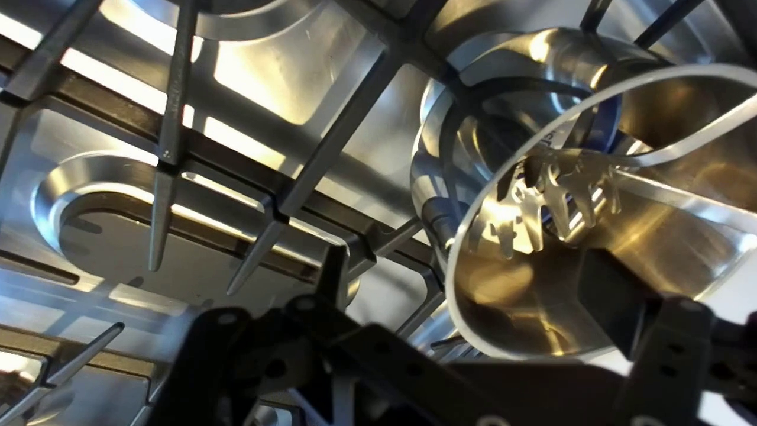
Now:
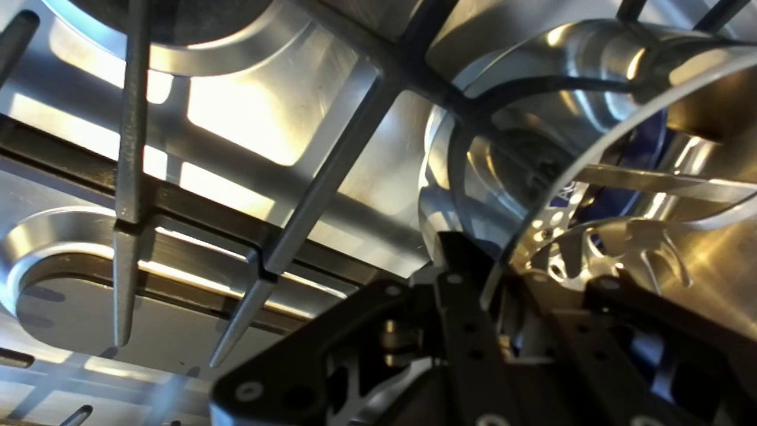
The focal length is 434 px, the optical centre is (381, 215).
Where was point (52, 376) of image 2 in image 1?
[80, 302]
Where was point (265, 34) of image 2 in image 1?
[286, 7]
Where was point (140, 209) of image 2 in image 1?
[179, 153]
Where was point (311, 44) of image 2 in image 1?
[325, 18]
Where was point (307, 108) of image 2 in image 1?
[319, 74]
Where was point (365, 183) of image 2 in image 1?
[365, 145]
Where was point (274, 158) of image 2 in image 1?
[287, 117]
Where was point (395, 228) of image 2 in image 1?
[389, 187]
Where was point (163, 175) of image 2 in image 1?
[190, 126]
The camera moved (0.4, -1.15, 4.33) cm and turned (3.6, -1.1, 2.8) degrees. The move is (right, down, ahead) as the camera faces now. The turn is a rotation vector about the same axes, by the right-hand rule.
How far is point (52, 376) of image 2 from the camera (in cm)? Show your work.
Same point in image 1: (80, 302)
Lens distortion: small
With the camera's turn undone = (80, 302) rotated by (-3.6, 1.1, -2.8) degrees = (93, 344)
Disparity in x = 93 − 52 = 41 px
Pixels from centre = 93 − 381 = -288 px
Depth = (focal length × move right − pixels from centre × move ahead) / disparity = (434 × 0.4 − (-288) × 4.33) / 41 = (173.6 − (-1247.04)) / 41 = 1420.64 / 41 = 34.6 cm
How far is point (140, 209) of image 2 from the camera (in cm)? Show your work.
Same point in image 1: (179, 153)
Lens distortion: small
With the camera's turn undone = (179, 153) rotated by (-3.6, 1.1, -2.8) degrees = (188, 191)
Disparity in x = 188 − 140 = 48 px
Pixels from centre = 188 − 381 = -193 px
Depth = (focal length × move right − pixels from centre × move ahead) / disparity = (434 × 0.4 − (-193) × 4.33) / 48 = (173.6 − (-835.69)) / 48 = 1009.29 / 48 = 21.0 cm
